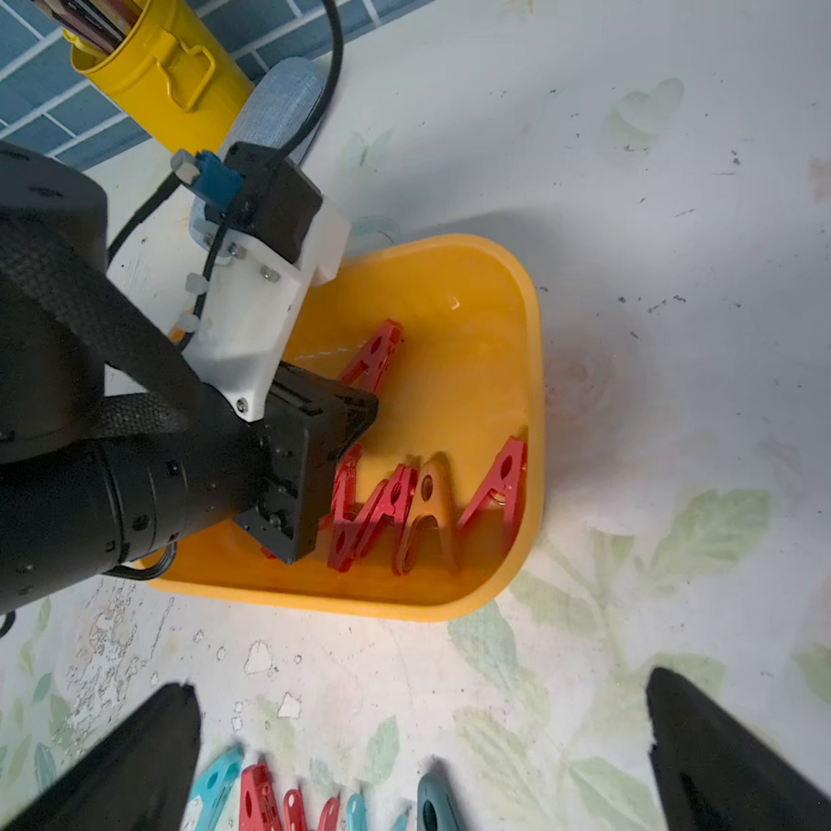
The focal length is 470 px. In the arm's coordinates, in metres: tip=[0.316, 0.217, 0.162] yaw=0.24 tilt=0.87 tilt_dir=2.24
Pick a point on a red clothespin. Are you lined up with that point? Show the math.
Red clothespin: pixel (507, 471)
Spot straight below the gripper: (551, 635)
Offset right in the image ≈ -0.015 m
Offset up in the image ≈ 0.074 m
Image right, in the arm's axes = (cos(yaw), sin(yaw)) = (cos(0.24), sin(0.24)) = (0.971, 0.238)
Image up, in the arm's axes = (-sin(yaw), cos(yaw)) = (-0.238, 0.971)
Move = offset right * image right + offset up * image up = -0.015 * (0.971, 0.238) + 0.074 * (-0.238, 0.971) = (-0.032, 0.068) m
Goal = tip + move = (0.316, 0.217) + (-0.032, 0.068) = (0.284, 0.285) m
Length of the move = sqrt((-0.032)^2 + 0.068^2) = 0.075 m
Lined up (within 0.02 m)? 0.075 >= 0.02, so no
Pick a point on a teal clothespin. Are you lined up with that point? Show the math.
Teal clothespin: pixel (211, 789)
Spot straight below the gripper: (551, 635)
Offset right in the image ≈ -0.198 m
Offset up in the image ≈ -0.087 m
Image right, in the arm's axes = (cos(yaw), sin(yaw)) = (cos(0.24), sin(0.24)) = (0.971, 0.238)
Image up, in the arm's axes = (-sin(yaw), cos(yaw)) = (-0.238, 0.971)
Move = offset right * image right + offset up * image up = -0.198 * (0.971, 0.238) + (-0.087) * (-0.238, 0.971) = (-0.172, -0.132) m
Goal = tip + move = (0.316, 0.217) + (-0.172, -0.132) = (0.144, 0.085) m
Length of the move = sqrt((-0.172)^2 + (-0.132)^2) = 0.217 m
Lined up (within 0.02 m)? 0.217 >= 0.02, so no
